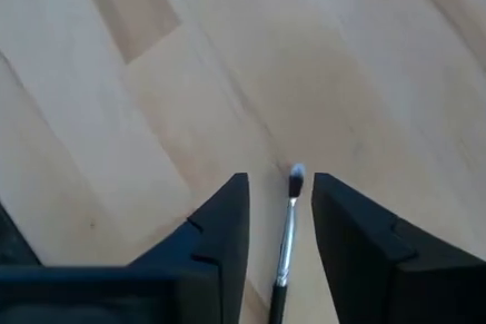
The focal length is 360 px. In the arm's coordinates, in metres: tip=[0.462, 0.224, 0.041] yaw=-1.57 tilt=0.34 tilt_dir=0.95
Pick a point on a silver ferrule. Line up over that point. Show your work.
Silver ferrule: pixel (290, 224)
Spot straight below the gripper: (304, 153)
Error right in the picture ≈ -0.005 m
Error up in the picture ≈ -0.031 m
Picture right, in the arm's axes = (cos(yaw), sin(yaw)) = (cos(-1.57), sin(-1.57)) = (0.001, -1.000)
Picture up, in the arm's axes = (-sin(yaw), cos(yaw)) = (1.000, 0.001)
Move = error right · picture right + error up · picture up = -0.005 · (0.001, -1.000) + (-0.031) · (1.000, 0.001) = (-0.031, 0.005) m
New position = tip + move = (0.462, 0.224) + (-0.031, 0.005) = (0.431, 0.229) m
Length of the move = √((-0.031)² + 0.005²) = 0.031 m
Lined up already (within 0.02 m)? 0.031 ≥ 0.02, so no
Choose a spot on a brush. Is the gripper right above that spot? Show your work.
Brush: pixel (297, 173)
Spot straight below the gripper: (304, 153)
Error right in the picture ≈ -0.003 m
Error up in the picture ≈ -0.009 m
Picture right, in the arm's axes = (cos(yaw), sin(yaw)) = (cos(-1.57), sin(-1.57)) = (0.001, -1.000)
Picture up, in the arm's axes = (-sin(yaw), cos(yaw)) = (1.000, 0.001)
Move = error right · picture right + error up · picture up = -0.003 · (0.001, -1.000) + (-0.009) · (1.000, 0.001) = (-0.009, 0.003) m
New position = tip + move = (0.462, 0.224) + (-0.009, 0.003) = (0.453, 0.227) m
Length of the move = √((-0.009)² + 0.003²) = 0.009 m
Lined up (within 0.02 m)? 0.009 < 0.02, so yes
